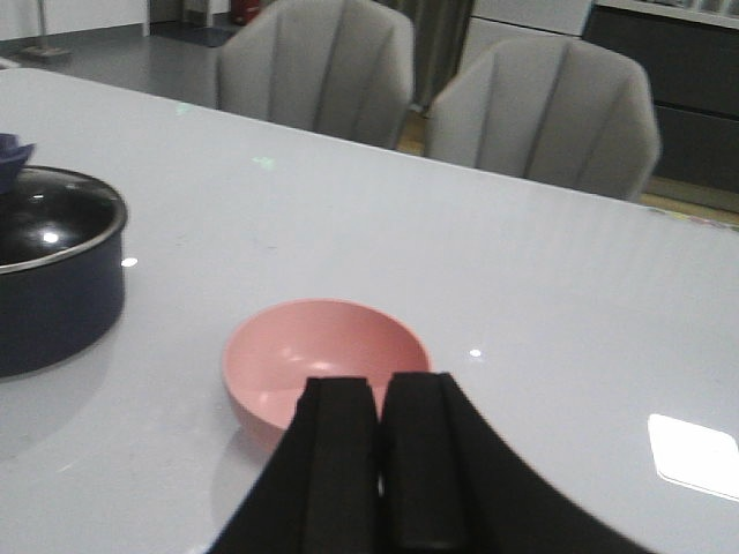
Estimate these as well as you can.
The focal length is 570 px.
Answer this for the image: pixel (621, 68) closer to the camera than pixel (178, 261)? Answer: No
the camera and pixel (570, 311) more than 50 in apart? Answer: No
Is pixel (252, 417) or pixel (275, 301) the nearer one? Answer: pixel (252, 417)
